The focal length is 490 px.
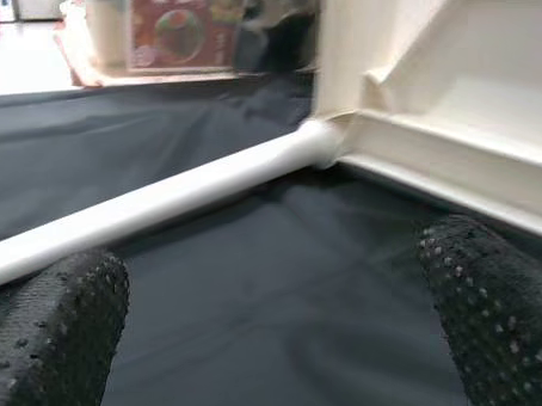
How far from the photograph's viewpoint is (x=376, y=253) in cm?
36.9

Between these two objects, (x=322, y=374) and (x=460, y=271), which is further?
(x=322, y=374)

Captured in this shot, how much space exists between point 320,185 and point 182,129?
212 millimetres

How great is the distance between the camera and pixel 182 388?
243mm

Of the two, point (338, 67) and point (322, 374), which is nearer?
point (322, 374)

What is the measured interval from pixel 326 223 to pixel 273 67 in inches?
24.89

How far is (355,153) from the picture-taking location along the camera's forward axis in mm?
488

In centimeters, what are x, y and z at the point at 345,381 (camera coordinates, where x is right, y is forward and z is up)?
(3.9, 25.5, -9.4)

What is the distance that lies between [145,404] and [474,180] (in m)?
0.307

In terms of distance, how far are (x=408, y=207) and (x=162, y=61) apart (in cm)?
59.7

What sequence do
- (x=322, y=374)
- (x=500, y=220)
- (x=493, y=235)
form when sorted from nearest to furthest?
(x=493, y=235) < (x=322, y=374) < (x=500, y=220)

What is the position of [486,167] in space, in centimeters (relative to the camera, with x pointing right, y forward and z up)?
(16.8, 39.0, 2.7)

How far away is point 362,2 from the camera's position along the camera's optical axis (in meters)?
0.422

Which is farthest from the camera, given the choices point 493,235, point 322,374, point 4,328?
point 322,374

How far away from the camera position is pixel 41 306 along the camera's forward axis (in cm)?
7.2

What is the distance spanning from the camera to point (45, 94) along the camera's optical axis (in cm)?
70.8

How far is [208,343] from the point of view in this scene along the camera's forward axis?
27.4 cm

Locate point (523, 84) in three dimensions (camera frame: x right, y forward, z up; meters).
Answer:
(0.184, 0.368, 0.086)

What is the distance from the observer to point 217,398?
0.240 meters

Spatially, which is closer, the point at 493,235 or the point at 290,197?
the point at 493,235

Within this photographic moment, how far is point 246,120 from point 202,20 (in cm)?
33.1

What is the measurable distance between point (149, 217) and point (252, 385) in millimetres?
173

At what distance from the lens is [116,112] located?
2.113 feet
